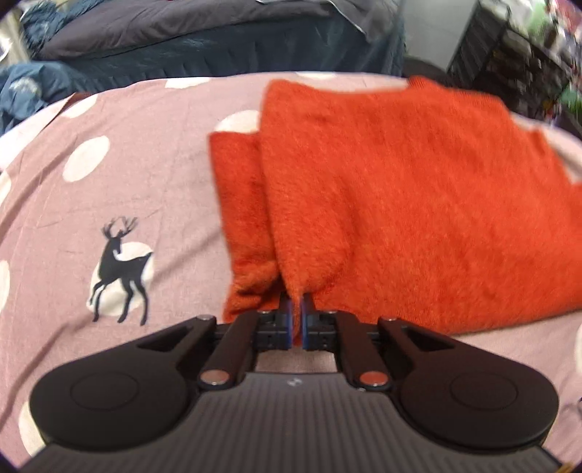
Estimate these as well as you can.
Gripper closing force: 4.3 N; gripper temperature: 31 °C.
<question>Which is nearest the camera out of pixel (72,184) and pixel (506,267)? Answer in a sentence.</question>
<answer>That's pixel (506,267).</answer>
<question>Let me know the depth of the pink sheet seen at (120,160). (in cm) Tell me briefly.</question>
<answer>About 24.1 centimetres from the camera.</answer>
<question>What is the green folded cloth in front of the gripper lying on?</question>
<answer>The folded cloth is orange-red, not green, and it lies on pink fabric.</answer>
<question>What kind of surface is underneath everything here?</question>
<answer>It is a pale pink fabric printed with white dots and a dark deer.</answer>
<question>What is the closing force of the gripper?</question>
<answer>4.3 N</answer>
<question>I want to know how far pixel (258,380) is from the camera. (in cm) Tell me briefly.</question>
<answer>Close to 6.1 centimetres.</answer>
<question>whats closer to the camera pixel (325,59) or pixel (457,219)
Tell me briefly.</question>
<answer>pixel (457,219)</answer>
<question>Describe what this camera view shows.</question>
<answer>A black gripper at the bottom of the view is closed over the edge of a folded cloth. The cloth lies on patterned fabric, with some dark fabric and other items partly visible along the top edge.</answer>
